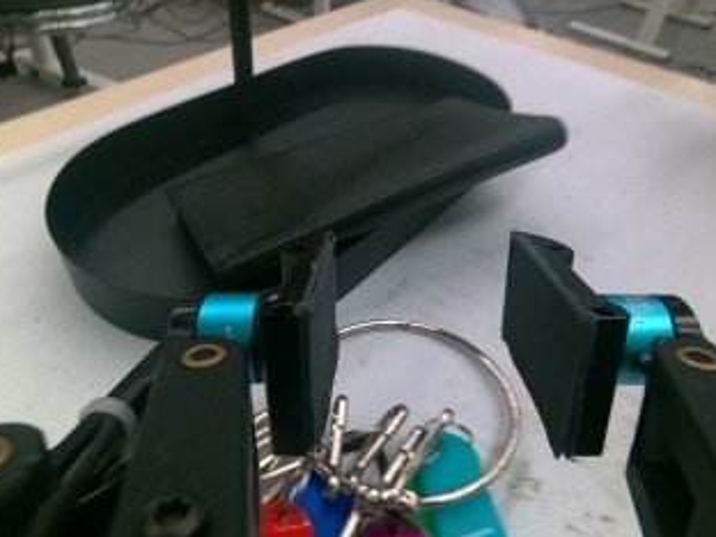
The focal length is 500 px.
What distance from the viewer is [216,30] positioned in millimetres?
2137

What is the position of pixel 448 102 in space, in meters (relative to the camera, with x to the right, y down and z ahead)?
(0.057, -0.105, 0.311)

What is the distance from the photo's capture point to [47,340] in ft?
0.693

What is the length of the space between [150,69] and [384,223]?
191.6 cm

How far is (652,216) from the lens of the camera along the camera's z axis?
0.969 ft

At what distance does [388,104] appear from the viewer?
38.2 cm

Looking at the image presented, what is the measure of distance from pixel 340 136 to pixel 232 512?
0.806 ft

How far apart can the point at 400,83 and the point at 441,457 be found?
30.3 centimetres

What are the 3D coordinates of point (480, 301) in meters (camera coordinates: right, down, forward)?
(0.059, 0.016, 0.238)

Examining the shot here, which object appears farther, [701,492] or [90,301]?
[90,301]

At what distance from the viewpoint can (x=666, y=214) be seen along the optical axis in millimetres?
299

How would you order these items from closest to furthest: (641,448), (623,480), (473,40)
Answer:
(641,448)
(623,480)
(473,40)

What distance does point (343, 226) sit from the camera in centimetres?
21.0

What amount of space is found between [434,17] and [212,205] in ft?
1.380

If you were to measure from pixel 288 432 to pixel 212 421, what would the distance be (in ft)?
0.093

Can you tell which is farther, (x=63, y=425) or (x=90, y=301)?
(x=90, y=301)

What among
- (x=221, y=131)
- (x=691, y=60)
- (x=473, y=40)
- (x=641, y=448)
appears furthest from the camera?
(x=691, y=60)

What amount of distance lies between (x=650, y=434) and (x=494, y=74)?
16.47 inches

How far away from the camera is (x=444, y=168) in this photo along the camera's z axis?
0.232 meters

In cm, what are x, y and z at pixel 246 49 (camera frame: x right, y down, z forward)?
(-6.5, -12.8, 29.3)

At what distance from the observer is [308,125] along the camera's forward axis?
350 mm

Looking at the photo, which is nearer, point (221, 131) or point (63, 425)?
point (63, 425)

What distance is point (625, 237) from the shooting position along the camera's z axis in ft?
0.917
